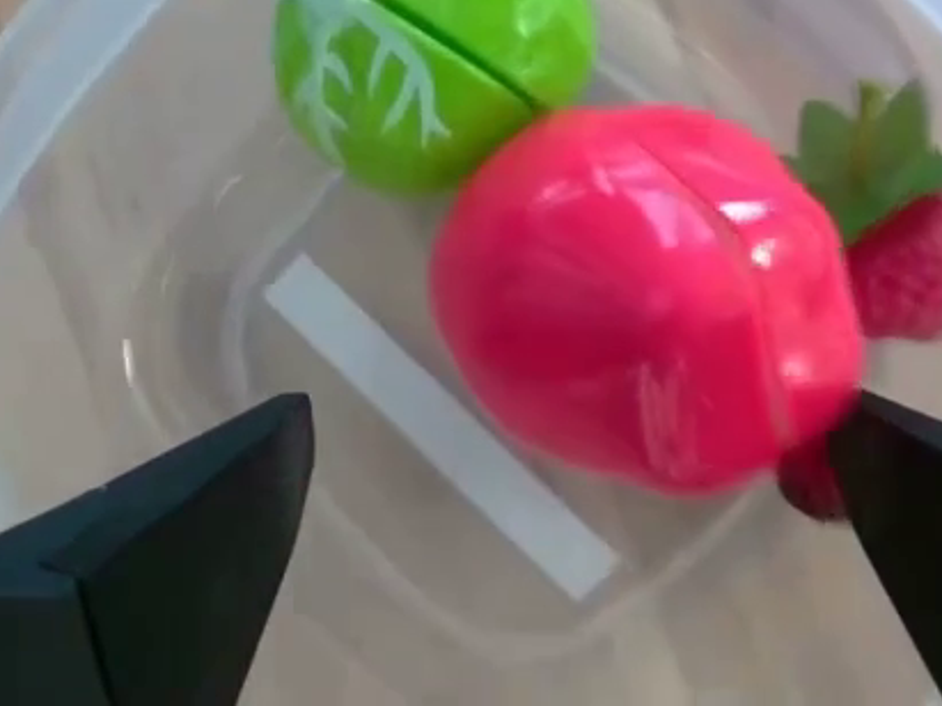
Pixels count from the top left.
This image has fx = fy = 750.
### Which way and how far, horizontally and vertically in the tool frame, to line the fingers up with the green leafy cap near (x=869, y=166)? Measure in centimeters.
Right by 5.1 cm; up by 3.2 cm

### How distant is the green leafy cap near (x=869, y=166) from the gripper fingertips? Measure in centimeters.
roughly 6.9 cm

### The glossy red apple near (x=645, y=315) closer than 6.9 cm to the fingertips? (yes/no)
Yes

